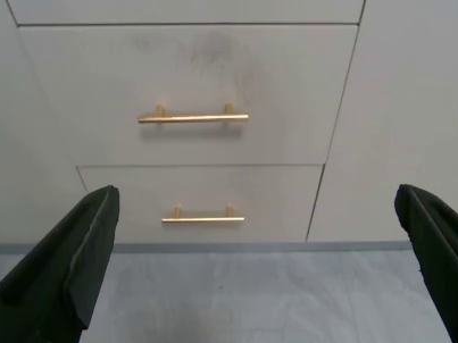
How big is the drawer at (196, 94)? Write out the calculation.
Actual size: about 41.0 cm
Opposite edges: (48, 96), (341, 94)
Size in pixels = sqrt((341 - 48)^2 + (96 - 94)^2) = 293 px
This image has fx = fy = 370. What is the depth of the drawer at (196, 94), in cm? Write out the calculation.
Depth = focal length * actual size / size in pixels = 370 * 41.0 / 293 = 51.8 cm
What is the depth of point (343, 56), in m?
0.48
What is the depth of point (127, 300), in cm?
76.7
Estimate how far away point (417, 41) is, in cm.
46.9
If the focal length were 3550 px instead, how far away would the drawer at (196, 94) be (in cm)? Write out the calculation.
Depth = focal length * actual size / size in pixels = 3550 * 41.0 / 293 = 496.8 cm
